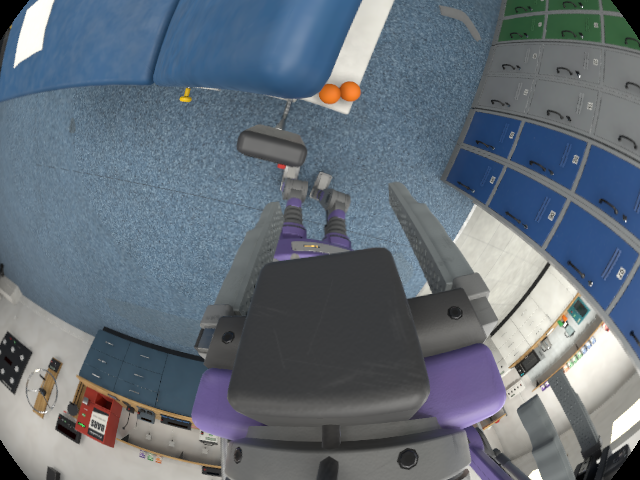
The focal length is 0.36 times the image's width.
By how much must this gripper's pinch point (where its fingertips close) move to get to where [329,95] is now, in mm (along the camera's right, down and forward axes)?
(14, -353, 351)

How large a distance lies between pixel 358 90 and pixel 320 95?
0.344ft

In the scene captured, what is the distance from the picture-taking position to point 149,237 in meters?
1.361

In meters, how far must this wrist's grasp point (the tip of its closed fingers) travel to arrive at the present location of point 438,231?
0.085

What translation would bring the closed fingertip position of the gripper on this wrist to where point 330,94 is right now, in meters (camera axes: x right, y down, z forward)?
(0.017, -0.356, 0.349)

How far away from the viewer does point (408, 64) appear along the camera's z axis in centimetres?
100.2

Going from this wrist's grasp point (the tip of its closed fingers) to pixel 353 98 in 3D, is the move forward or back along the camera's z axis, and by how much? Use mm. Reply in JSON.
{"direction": "forward", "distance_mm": 369}

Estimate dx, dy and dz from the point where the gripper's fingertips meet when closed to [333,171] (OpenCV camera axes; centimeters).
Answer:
(7.1, -38.6, 116.5)

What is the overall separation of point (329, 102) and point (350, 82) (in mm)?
84

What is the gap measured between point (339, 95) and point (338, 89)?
18mm

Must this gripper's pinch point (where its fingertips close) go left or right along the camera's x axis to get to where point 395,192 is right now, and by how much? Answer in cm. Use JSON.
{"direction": "right", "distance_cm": 3.9}

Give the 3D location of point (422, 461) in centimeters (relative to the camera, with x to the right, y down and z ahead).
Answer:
(1.7, 3.6, 2.2)

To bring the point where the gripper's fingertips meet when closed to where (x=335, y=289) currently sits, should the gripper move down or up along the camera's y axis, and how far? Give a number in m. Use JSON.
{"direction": "down", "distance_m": 0.038}

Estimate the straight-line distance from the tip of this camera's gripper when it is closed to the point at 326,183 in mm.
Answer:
1202

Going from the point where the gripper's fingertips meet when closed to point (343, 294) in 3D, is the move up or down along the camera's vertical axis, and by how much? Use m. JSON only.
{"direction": "down", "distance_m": 0.039}

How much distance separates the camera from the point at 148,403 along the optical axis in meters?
1.405

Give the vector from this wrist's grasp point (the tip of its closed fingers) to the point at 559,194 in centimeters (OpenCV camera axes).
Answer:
(105.2, -17.3, 42.3)

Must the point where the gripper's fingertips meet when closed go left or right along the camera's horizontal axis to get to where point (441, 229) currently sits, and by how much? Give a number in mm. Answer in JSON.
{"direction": "right", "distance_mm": 48}

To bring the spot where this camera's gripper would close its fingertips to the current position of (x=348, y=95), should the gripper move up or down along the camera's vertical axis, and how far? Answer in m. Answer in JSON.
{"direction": "up", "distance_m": 0.362}

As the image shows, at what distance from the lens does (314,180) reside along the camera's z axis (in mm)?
1346
